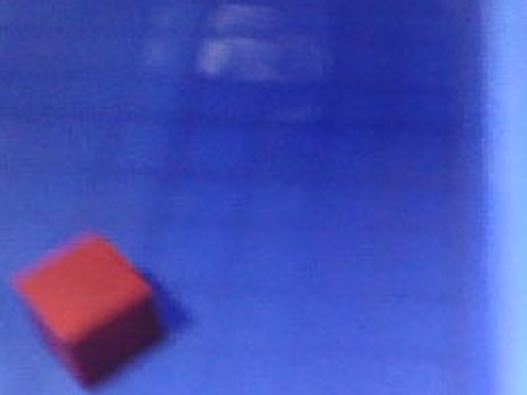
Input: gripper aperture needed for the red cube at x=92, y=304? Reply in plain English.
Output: To fit around the red cube at x=92, y=304, the fingers should spread 3.9 cm.
